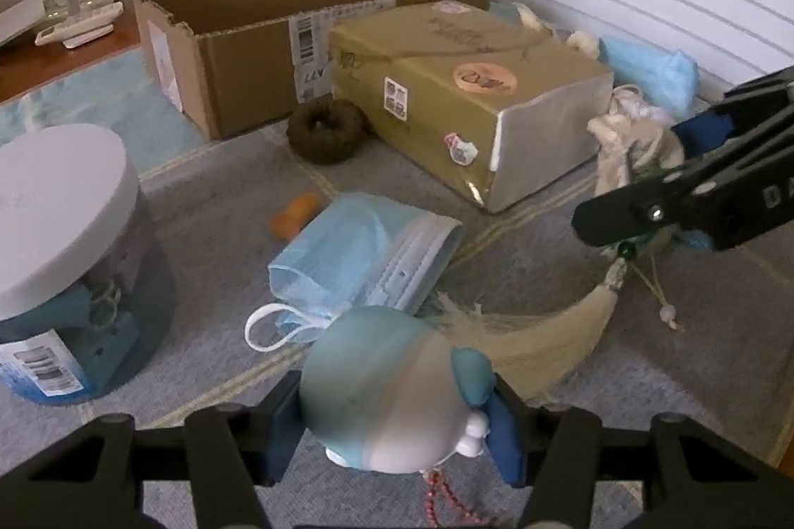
<question>From where this photo was taken, how far away is the white-lidded jar at x=37, y=265 in cm? Just the number.</question>
<answer>13.4</answer>
<question>open gripper how much for the round blue-and-white plush toy at x=389, y=399 in cm? Just the number.</question>
<answer>4.7</answer>
<question>From this vantage point, how far off is the round blue-and-white plush toy at x=389, y=399 in cm? Just the number.</question>
<answer>12.4</answer>
